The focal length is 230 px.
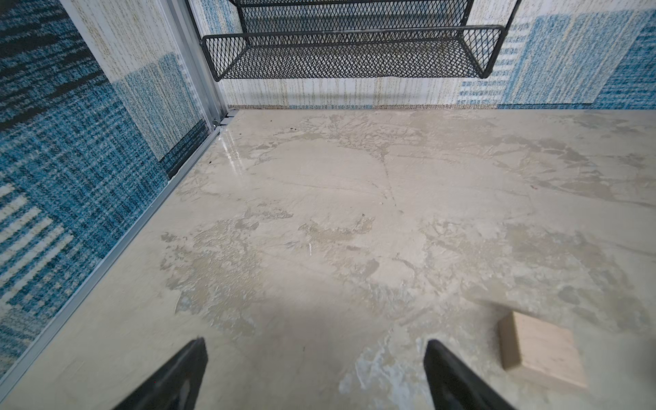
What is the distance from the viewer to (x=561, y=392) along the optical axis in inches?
5.20

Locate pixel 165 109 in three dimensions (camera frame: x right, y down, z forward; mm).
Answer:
(-236, -131, 364)

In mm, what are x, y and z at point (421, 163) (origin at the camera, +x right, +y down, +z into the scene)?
(129, -39, 279)

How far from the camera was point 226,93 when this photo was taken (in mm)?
437

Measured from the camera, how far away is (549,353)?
12.9 cm

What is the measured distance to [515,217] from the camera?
216 millimetres

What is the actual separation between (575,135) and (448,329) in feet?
1.036

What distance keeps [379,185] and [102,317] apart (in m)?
0.276

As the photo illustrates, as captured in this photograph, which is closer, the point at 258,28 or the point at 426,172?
the point at 426,172

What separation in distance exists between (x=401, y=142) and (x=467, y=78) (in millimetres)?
173

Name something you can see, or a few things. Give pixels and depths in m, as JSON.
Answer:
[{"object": "tan cube", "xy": [543, 351], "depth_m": 0.130}]

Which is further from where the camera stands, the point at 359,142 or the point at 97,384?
the point at 359,142

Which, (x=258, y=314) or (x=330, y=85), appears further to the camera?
(x=330, y=85)

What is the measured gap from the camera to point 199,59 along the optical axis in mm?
395

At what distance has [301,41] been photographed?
0.366 metres

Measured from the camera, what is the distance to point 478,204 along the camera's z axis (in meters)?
0.230

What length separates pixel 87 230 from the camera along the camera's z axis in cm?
26.7

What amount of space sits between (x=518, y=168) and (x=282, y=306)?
291 millimetres
